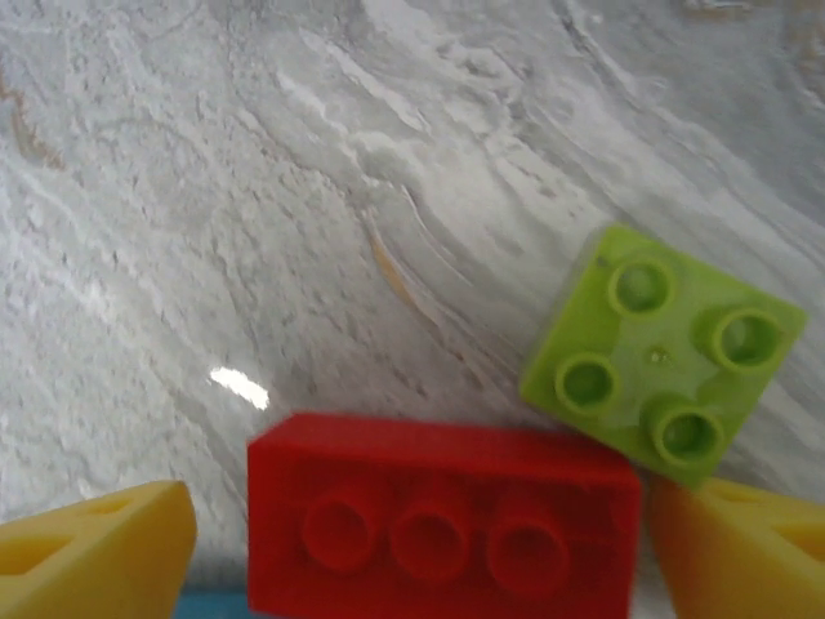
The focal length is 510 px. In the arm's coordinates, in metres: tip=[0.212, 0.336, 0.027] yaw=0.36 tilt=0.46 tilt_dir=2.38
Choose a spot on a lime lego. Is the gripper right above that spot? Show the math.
Lime lego: pixel (664, 355)
Going straight down, the gripper lands at: (419, 500)
Error right in the image ≈ 0.040 m
Error up in the image ≈ 0.029 m
Image right, in the arm's axes = (cos(yaw), sin(yaw)) = (cos(0.36), sin(0.36)) = (0.936, 0.352)
Image up, in the arm's axes = (-sin(yaw), cos(yaw)) = (-0.352, 0.936)
Move = error right × image right + error up × image up = 0.040 × (0.936, 0.352) + 0.029 × (-0.352, 0.936) = (0.027, 0.041) m
Goal = tip + move = (0.212, 0.336) + (0.027, 0.041) = (0.239, 0.377) m
Distance to move = √(0.027² + 0.041²) = 0.049 m
Lined up (within 0.02 m)? 0.049 ≥ 0.02, so no
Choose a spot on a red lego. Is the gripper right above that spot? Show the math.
Red lego: pixel (445, 528)
Going straight down, the gripper lands at: (419, 500)
Error right in the image ≈ 0.006 m
Error up in the image ≈ -0.001 m
Image right, in the arm's axes = (cos(yaw), sin(yaw)) = (cos(0.36), sin(0.36)) = (0.936, 0.352)
Image up, in the arm's axes = (-sin(yaw), cos(yaw)) = (-0.352, 0.936)
Move = error right × image right + error up × image up = 0.006 × (0.936, 0.352) + (-0.001) × (-0.352, 0.936) = (0.006, 0.001) m
Goal = tip + move = (0.212, 0.336) + (0.006, 0.001) = (0.218, 0.337) m
Distance to move = √(0.006² + 0.001²) = 0.006 m
Lined up (within 0.02 m)? 0.006 < 0.02, so yes
